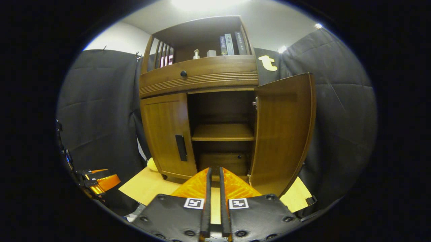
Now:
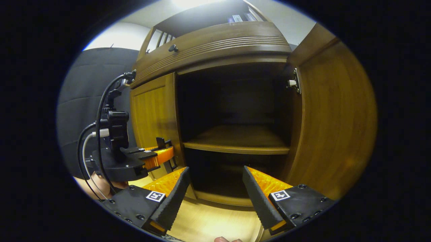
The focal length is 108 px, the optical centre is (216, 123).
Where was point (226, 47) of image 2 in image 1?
[221, 80]
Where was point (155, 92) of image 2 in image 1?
[169, 104]
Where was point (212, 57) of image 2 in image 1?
[212, 86]
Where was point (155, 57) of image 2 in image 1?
[165, 75]
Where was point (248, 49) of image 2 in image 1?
[234, 82]
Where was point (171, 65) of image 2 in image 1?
[182, 87]
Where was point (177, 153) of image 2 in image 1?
[188, 145]
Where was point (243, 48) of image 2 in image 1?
[231, 82]
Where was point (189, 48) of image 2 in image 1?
[196, 76]
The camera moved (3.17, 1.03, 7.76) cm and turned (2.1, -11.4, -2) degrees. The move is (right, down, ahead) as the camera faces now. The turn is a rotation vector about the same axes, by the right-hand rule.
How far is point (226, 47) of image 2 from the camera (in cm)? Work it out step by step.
In image 1: (221, 80)
Lens distortion: too large to triangulate
Estimated depth ≈ 7.7 cm
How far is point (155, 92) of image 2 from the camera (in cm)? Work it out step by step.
In image 1: (169, 104)
Lens distortion: too large to triangulate
Estimated depth ≈ 11.6 cm
